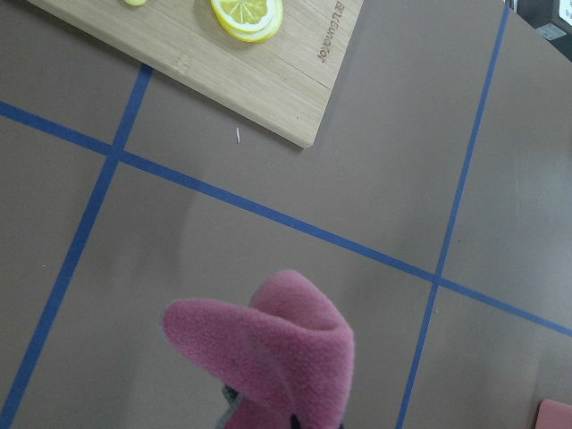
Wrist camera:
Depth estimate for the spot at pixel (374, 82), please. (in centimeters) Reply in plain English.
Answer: Looking through the camera, the spot at pixel (374, 82) is about 47.2 cm away.
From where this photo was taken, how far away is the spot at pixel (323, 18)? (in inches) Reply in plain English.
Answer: The estimated depth of the spot at pixel (323, 18) from the camera is 16.7 in.
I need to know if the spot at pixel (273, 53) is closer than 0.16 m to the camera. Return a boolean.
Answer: false
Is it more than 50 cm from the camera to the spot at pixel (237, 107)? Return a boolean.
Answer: false
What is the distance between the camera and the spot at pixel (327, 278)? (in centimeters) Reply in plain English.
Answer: From the lens, the spot at pixel (327, 278) is about 44.1 cm away.
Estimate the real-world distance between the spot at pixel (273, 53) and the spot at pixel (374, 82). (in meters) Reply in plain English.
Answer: The real-world distance between the spot at pixel (273, 53) and the spot at pixel (374, 82) is approximately 0.135 m.
